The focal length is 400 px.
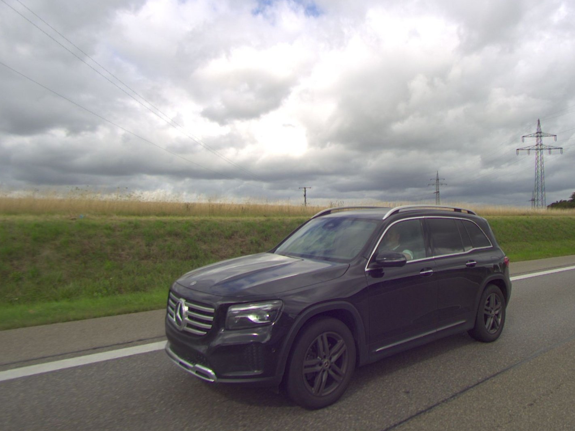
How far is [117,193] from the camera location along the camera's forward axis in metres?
14.7

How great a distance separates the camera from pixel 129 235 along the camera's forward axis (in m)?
10.6

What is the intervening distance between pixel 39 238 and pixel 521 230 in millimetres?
23751

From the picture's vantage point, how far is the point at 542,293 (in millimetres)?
7967

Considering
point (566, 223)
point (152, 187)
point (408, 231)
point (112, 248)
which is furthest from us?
point (566, 223)

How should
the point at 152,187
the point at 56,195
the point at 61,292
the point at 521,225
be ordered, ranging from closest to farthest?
the point at 61,292, the point at 56,195, the point at 152,187, the point at 521,225

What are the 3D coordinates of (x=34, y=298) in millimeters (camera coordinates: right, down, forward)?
(-4808, 1525, 8097)

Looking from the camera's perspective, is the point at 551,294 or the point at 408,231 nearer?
the point at 408,231

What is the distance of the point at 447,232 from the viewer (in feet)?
15.3

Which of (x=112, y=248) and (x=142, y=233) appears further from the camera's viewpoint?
(x=142, y=233)

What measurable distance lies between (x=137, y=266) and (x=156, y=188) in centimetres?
621

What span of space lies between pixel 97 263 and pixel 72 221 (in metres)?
1.68

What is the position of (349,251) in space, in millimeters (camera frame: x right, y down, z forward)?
(880, 486, 5574)

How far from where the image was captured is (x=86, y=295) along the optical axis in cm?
843

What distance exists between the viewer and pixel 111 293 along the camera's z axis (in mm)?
8770

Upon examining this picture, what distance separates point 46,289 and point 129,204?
5815 mm

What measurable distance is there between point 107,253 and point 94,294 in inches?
59.0

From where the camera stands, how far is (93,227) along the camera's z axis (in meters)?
10.4

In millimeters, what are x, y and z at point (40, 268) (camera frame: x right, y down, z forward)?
(-5101, 1071, 8805)

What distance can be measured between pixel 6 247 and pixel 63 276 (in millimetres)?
1288

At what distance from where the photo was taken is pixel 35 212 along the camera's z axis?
38.6 ft

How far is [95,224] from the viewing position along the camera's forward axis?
10.6m

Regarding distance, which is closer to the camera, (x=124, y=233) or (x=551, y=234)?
(x=124, y=233)
